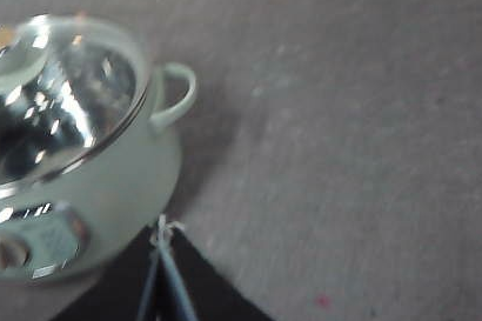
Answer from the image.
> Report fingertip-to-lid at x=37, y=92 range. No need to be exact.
431 millimeters
